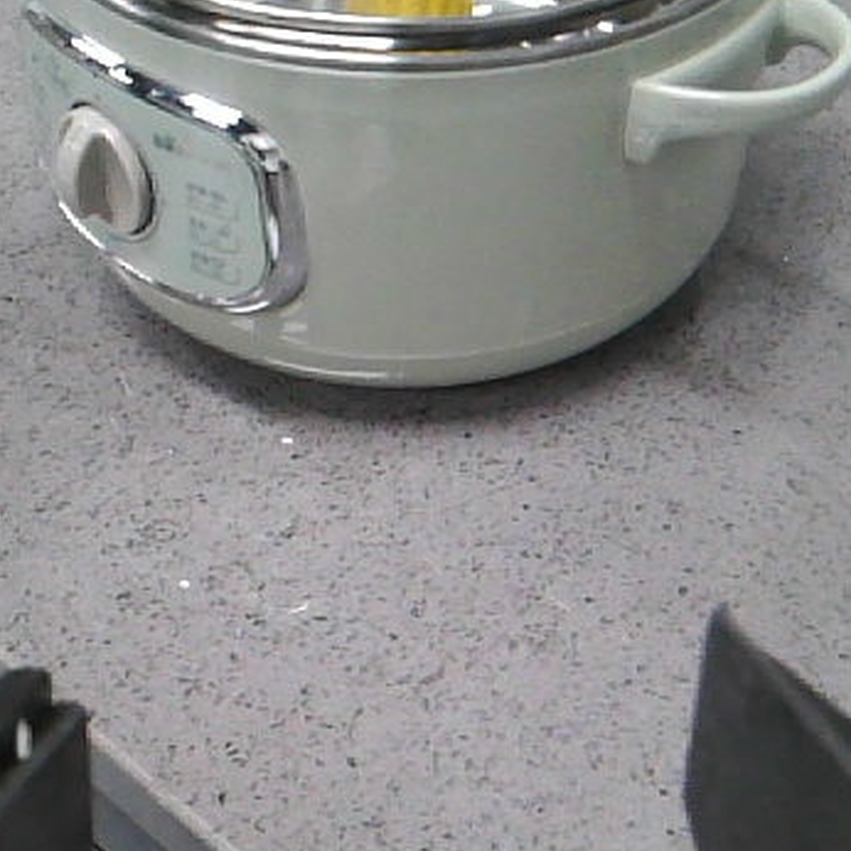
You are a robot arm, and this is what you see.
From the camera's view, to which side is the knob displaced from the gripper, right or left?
left
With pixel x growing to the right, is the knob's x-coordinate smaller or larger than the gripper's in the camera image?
smaller
